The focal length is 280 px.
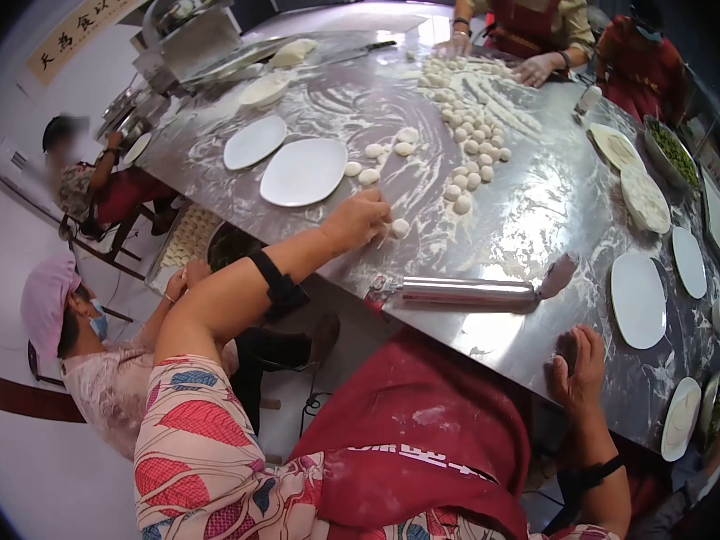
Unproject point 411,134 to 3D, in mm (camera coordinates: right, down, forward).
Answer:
(111, -291, 532)

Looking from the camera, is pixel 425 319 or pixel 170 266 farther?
pixel 170 266

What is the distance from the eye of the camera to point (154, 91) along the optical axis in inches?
35.43

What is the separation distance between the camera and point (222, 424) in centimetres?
17.1

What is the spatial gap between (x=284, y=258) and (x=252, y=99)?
0.616 meters

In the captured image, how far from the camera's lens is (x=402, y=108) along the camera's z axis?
0.577 m

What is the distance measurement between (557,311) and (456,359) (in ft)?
0.629

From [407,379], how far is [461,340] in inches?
4.17

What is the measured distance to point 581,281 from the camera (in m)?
0.363

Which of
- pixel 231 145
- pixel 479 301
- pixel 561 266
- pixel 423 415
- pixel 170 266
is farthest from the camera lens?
pixel 170 266

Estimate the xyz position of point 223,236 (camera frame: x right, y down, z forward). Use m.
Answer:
(-0.460, -0.117, 0.849)

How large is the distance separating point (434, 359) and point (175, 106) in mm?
1269

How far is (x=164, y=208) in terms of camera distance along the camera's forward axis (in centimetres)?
123.1

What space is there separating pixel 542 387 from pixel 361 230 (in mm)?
367

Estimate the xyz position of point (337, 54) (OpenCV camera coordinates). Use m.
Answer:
(-0.071, -0.754, 0.741)

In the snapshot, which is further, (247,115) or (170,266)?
(170,266)

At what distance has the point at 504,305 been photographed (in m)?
0.372

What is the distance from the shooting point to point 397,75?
0.638 meters

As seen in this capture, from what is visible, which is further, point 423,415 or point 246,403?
point 246,403

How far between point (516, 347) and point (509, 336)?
0.069ft

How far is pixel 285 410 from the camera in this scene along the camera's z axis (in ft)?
3.049

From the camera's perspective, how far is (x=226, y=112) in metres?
0.729

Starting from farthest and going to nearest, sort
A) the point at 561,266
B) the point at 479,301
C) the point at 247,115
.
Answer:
1. the point at 247,115
2. the point at 479,301
3. the point at 561,266
